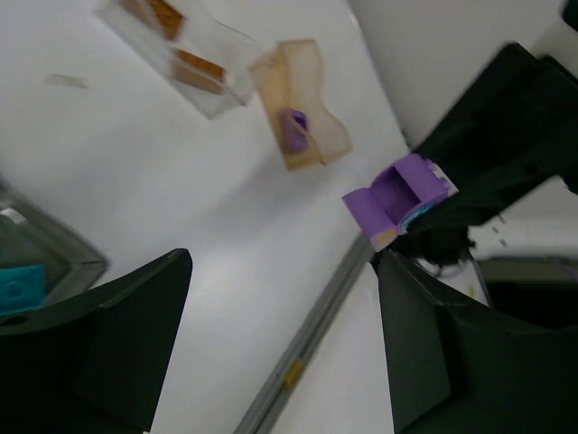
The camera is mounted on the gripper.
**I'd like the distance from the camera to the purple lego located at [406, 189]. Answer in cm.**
22.4 centimetres

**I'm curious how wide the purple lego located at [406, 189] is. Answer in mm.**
35 millimetres

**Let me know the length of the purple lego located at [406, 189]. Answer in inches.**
2.2 inches

